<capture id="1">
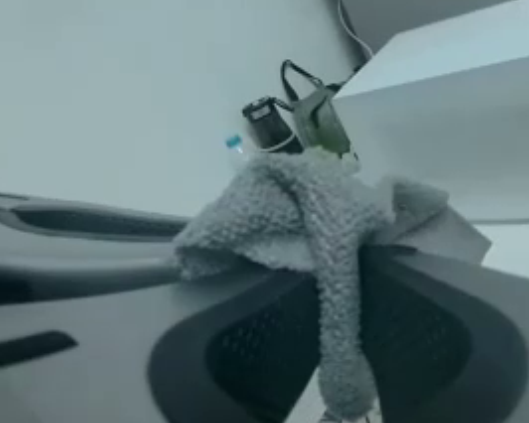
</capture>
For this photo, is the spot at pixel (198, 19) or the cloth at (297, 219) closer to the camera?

cloth at (297, 219)

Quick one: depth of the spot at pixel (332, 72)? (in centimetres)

85.7

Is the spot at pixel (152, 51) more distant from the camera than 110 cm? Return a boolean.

false

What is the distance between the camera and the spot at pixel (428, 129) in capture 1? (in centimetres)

31.8

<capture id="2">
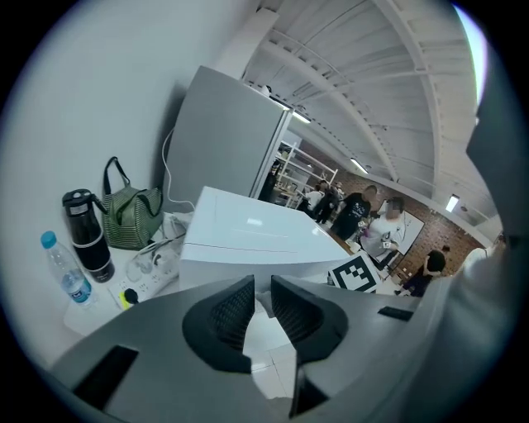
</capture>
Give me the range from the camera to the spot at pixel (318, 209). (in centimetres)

309.9

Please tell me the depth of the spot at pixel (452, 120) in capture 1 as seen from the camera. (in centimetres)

28.9

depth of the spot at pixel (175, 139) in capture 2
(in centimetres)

46.6

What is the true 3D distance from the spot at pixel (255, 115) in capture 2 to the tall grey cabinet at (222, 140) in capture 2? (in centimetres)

21.9

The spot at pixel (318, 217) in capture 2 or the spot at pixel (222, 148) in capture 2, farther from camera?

spot at pixel (318, 217) in capture 2

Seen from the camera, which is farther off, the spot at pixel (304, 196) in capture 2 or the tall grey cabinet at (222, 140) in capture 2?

spot at pixel (304, 196) in capture 2

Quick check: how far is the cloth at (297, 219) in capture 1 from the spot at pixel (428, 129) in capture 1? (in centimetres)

30.2

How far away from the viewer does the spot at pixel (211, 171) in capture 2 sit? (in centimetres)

60.8

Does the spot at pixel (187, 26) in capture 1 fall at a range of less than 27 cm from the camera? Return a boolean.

false

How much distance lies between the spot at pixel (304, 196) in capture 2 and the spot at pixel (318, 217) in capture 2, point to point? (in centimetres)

67.9

